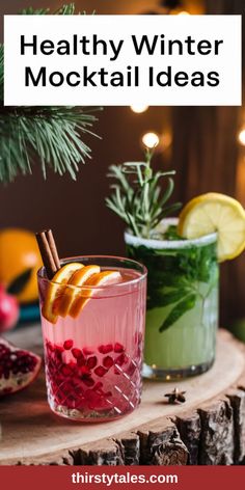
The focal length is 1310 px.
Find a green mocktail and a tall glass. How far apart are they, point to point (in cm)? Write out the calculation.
Green mocktail: at (180, 303), depth ≈ 92.1 cm
Tall glass: at (98, 346), depth ≈ 85.7 cm
Offset in the image plane ≈ 6.2 cm
Depth offset = 92.1 − 85.7 = 6.4 cm
Total distance = √(offset in the image plane² + depth offset²) = √(6.2² + 6.4²) = 8.9 cm
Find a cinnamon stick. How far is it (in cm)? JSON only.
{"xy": [48, 252], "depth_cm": 87.2}
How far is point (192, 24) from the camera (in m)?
0.94
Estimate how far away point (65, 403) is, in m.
0.87
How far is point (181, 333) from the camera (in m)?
0.93
